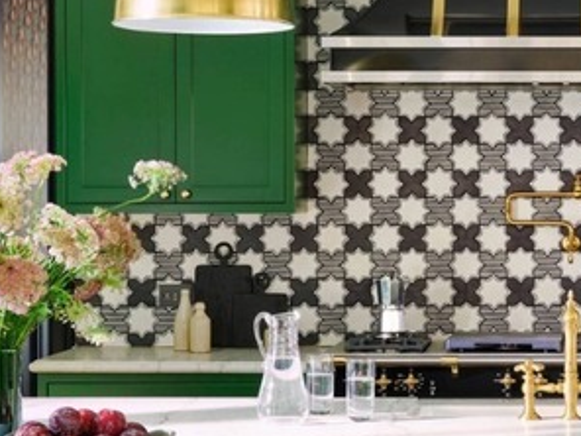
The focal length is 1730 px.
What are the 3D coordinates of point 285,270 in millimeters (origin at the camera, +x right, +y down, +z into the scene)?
(-17, 183, 6099)

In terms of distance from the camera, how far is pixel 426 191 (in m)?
6.07

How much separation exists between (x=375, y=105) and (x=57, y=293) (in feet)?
9.49

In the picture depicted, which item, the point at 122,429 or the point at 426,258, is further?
the point at 426,258

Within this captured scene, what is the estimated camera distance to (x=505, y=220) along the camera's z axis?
6043 millimetres

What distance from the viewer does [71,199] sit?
5800mm

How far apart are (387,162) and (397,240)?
28 centimetres

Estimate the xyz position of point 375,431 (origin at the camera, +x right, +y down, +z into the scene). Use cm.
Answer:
(18, 45, 364)

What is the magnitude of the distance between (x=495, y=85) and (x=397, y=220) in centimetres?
64

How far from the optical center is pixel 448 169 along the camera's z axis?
6.06m

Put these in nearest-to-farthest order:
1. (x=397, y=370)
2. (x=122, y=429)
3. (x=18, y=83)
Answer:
(x=122, y=429)
(x=397, y=370)
(x=18, y=83)

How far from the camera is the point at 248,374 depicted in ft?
18.2

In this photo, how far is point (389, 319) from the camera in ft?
19.2

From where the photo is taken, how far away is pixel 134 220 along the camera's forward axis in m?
6.14

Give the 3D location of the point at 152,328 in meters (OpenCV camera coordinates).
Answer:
(-0.49, 0.39, 6.14)

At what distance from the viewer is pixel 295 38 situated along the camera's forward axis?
5.87 m

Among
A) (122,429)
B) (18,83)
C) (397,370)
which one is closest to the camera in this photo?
(122,429)

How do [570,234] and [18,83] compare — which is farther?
[18,83]

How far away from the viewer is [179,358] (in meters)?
5.68

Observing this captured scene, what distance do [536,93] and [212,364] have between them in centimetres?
152

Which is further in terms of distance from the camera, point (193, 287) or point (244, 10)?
point (193, 287)

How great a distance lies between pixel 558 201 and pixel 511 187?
172mm

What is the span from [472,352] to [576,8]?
3.87ft
